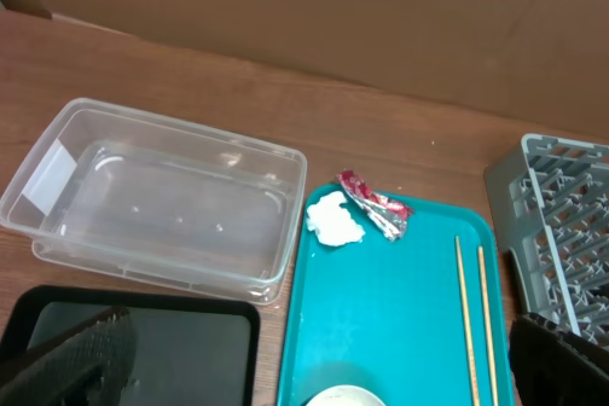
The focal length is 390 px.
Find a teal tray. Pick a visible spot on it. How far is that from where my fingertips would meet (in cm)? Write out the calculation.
Where the fingertips would meet: at (321, 328), depth ≈ 9.5 cm
Teal tray: at (376, 340), depth ≈ 52.2 cm
Ahead = object depth − fingertip depth = 52.2 − 9.5 = 42.7 cm
Right of the fingertips ≈ 6.9 cm
Down from the fingertips ≈ 16.6 cm
Distance = √(ahead² + right² + down²) = √(42.7² + 6.9² + 16.6²) = 46.3 cm
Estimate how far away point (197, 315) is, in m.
0.492
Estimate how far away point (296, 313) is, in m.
0.515
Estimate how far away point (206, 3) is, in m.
0.640
